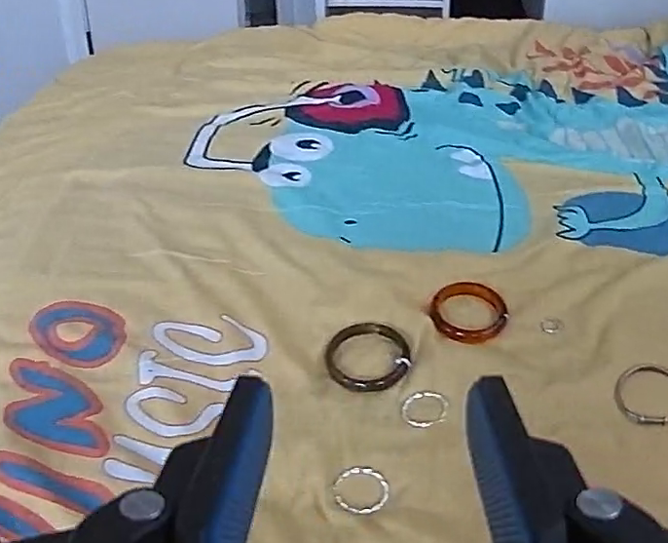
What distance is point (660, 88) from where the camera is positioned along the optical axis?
989 millimetres

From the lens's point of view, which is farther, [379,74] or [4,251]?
[379,74]

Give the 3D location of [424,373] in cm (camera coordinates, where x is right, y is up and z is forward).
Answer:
(7.9, -9.1, 52.3)

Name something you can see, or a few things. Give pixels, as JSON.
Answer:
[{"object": "tiny ring", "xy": [550, 327]}, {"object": "amber bangle", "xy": [470, 312]}, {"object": "metal bangle", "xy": [650, 398]}, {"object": "dark olive bangle", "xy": [368, 356]}]

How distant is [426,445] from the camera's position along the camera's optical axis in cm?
46.3

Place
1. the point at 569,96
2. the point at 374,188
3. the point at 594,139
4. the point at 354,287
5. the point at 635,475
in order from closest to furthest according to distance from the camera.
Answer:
1. the point at 635,475
2. the point at 354,287
3. the point at 374,188
4. the point at 594,139
5. the point at 569,96

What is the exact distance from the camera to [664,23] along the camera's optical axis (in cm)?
121.2

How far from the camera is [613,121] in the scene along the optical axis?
882 mm

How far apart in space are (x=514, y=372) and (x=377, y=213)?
27.6 cm

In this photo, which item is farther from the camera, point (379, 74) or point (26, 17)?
point (26, 17)

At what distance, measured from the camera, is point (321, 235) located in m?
0.68

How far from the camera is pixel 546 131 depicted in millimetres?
861

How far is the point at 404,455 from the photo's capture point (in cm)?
45.5

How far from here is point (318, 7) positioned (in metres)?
1.58

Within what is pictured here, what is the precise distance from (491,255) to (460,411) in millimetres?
212

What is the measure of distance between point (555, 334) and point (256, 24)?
1.78 metres

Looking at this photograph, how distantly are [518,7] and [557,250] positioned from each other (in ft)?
5.18

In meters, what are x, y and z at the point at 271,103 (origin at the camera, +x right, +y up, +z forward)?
(-0.107, 0.280, 0.972)
